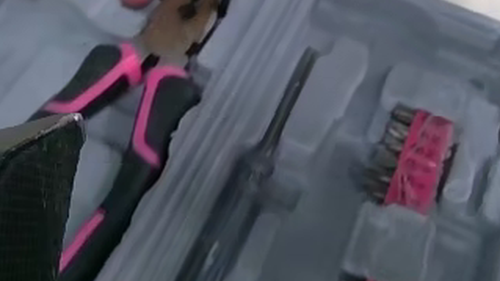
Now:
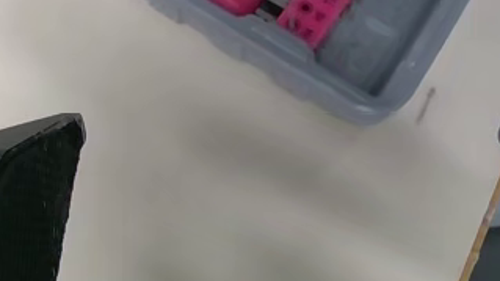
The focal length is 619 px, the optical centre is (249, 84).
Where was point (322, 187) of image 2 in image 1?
out of view
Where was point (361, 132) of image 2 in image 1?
out of view
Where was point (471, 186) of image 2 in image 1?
out of view
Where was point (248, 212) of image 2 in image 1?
out of view
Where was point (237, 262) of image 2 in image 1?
out of view
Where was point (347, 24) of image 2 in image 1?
out of view
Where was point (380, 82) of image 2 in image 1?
out of view
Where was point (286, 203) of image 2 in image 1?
out of view
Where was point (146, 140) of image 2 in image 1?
out of view
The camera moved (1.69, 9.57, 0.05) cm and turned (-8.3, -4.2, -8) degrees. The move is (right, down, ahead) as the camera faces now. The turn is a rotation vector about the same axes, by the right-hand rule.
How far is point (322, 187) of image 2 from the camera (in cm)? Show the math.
Same point in image 1: out of view, so can't triangulate
Depth by eye ≈ 18.8 cm
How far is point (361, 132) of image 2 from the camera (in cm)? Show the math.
Same point in image 1: out of view, so can't triangulate
Depth by eye ≈ 19.8 cm
